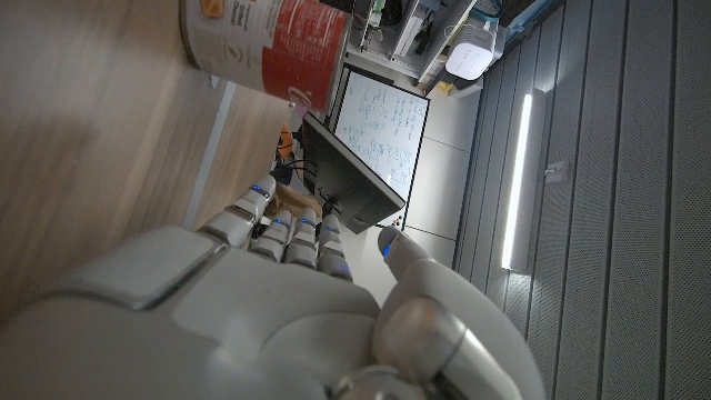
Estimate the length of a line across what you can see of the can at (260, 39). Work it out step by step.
Actual size ~ 10.4 cm
Edge pixels: (180, 17), (341, 62)
Size in pixels = sqrt((341 - 180)**2 + (62 - 17)**2) = 167 px
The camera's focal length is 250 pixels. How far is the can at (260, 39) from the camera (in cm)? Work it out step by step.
Depth = focal length * actual size / size in pixels = 250 * 10.4 / 167 = 15.6 cm
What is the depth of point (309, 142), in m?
0.78
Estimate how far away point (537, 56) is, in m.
2.11
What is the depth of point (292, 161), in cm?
90.1
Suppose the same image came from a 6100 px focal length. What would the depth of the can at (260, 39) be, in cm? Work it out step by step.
Depth = focal length * actual size / size in pixels = 6100 * 10.4 / 167 = 379.9 cm
